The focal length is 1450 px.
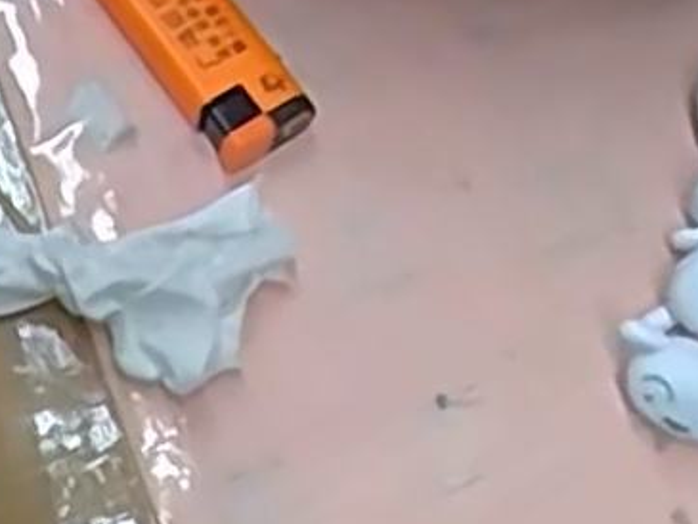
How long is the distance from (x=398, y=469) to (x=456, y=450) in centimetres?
1.3

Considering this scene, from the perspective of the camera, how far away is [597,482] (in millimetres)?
301

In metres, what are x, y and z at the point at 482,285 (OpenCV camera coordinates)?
(0.028, 0.005, 0.314)

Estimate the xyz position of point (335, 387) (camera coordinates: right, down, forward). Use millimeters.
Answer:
(-3, 26, 299)

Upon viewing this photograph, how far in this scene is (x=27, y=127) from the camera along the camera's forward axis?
1.021 feet

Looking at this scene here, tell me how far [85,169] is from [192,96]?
2.8 centimetres

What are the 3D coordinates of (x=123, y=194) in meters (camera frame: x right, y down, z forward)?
(-0.048, -0.015, 0.309)

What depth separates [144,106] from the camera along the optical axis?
313 mm

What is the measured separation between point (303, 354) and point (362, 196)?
0.04 metres

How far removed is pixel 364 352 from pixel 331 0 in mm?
85

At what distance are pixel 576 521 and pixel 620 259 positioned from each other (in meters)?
0.06

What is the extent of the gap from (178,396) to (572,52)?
122 millimetres

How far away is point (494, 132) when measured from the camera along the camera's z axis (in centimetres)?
32.9

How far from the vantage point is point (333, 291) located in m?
0.31

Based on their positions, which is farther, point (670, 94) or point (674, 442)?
point (670, 94)

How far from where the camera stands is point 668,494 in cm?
30.2

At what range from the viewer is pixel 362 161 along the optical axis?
0.32 metres

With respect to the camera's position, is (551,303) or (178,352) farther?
(551,303)

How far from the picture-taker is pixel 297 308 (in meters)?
0.30

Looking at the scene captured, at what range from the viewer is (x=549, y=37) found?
1.114 feet

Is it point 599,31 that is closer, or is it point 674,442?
point 674,442
